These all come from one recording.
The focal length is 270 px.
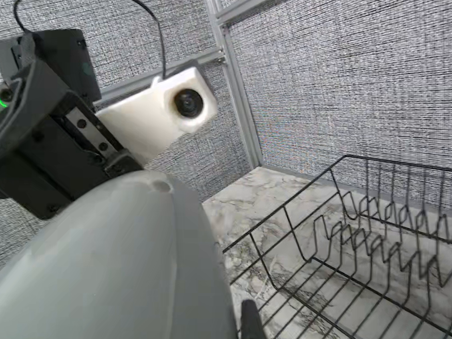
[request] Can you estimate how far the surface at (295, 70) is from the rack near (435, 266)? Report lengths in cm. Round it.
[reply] Approximately 51 cm.
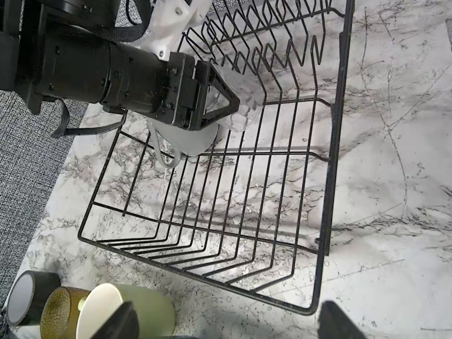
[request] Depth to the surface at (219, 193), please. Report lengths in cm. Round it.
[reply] Close to 43 cm.
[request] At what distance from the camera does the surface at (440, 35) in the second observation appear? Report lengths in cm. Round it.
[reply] 34 cm, roughly.
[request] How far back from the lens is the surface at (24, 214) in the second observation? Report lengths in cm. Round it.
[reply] Depth: 72 cm.
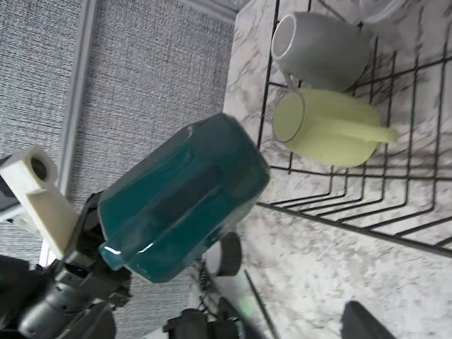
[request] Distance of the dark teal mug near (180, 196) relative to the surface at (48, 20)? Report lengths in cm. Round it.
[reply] That's roughly 77 cm.
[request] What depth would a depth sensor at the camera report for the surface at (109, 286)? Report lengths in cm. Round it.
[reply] Estimated at 24 cm.
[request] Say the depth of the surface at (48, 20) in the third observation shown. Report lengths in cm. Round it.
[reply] 69 cm, roughly.
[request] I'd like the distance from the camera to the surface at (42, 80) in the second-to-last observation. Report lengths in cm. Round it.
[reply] Maybe 19 cm.
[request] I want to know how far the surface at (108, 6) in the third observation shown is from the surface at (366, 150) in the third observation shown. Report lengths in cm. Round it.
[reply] Roughly 75 cm in a straight line.
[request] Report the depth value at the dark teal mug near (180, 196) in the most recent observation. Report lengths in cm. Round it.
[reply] The camera is 16 cm from the dark teal mug near (180, 196) in the most recent observation.
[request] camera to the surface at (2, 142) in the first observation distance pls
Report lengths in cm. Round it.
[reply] It's roughly 12 cm from the lens.
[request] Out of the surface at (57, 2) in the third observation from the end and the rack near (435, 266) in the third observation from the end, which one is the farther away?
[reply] The surface at (57, 2) in the third observation from the end, I'd say.
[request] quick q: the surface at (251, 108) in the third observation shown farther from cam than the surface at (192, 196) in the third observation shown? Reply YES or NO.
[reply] YES.
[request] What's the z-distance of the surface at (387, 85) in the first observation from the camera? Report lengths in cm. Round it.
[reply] The surface at (387, 85) in the first observation sits about 53 cm away.
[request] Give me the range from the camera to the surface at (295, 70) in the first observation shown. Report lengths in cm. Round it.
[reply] Somewhere near 72 cm.
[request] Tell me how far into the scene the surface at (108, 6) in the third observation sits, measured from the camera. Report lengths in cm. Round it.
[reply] It's roughly 73 cm from the lens.
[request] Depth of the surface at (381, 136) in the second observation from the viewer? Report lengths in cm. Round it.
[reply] Looks like 33 cm.
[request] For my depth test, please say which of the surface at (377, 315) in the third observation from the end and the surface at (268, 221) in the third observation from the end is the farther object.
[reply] My answer is the surface at (268, 221) in the third observation from the end.
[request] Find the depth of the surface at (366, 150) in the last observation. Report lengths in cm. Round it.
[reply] Somewhere near 31 cm.
